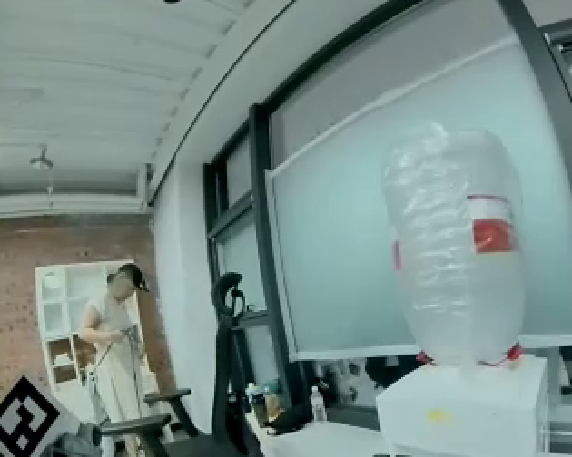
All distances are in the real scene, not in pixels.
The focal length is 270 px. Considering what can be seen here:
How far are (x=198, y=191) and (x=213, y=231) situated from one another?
489 millimetres

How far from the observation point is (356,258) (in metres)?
1.340

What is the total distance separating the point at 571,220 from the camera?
0.593 m

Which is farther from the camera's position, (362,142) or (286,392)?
(286,392)

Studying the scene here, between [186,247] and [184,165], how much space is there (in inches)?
31.93

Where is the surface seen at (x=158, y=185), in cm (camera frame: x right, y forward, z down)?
(-145.7, 339.1, -52.7)

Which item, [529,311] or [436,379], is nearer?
[436,379]

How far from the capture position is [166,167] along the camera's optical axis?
10.075ft

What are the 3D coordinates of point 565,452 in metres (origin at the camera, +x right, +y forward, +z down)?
(0.885, 0.361, 0.694)

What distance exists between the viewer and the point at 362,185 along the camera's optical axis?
1.369 meters

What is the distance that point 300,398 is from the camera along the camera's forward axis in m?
1.579

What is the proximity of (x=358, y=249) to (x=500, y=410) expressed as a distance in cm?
111.4

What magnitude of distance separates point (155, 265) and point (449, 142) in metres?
3.567

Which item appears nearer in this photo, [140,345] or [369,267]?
[369,267]

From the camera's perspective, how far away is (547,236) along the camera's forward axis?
65.1 cm

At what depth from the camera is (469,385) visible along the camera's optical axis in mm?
313

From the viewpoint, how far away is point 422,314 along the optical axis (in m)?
0.431

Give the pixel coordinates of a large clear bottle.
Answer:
(454,247)
